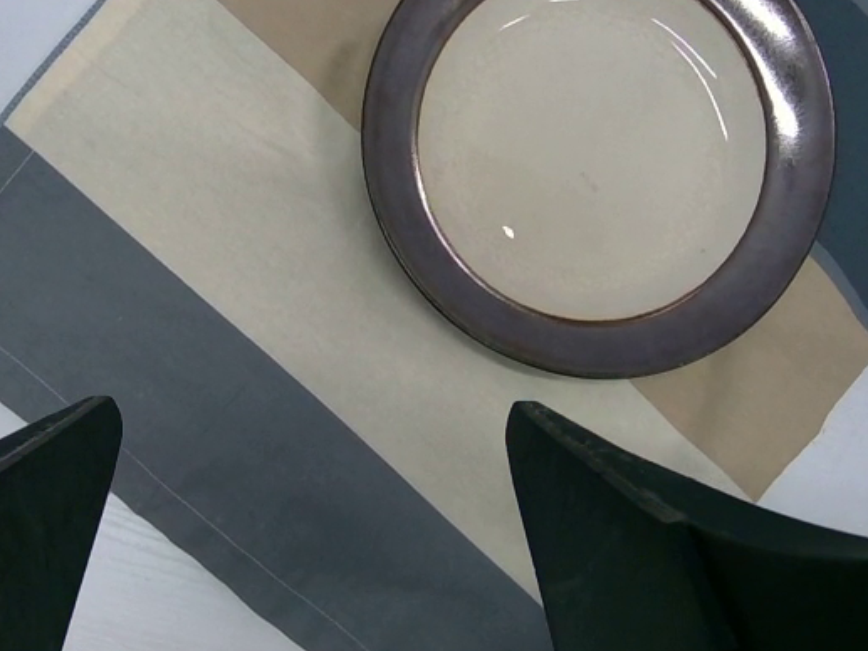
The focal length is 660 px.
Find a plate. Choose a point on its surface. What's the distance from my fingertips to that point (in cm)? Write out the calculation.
Where the fingertips would meet: pixel (312, 413), depth ~ 14.9 cm
Plate: pixel (595, 126), depth ~ 31.5 cm
Ahead = object depth - fingertip depth = 31.5 - 14.9 = 16.6 cm
Right of the fingertips ~ 13.0 cm
Down from the fingertips ~ -11.9 cm
Total distance = sqrt(ahead**2 + right**2 + down**2) = sqrt(16.6**2 + 13.0**2 + (-11.9)**2) = 24.2 cm
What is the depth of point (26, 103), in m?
0.307
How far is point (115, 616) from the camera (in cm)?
31.3
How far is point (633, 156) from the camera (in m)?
0.315
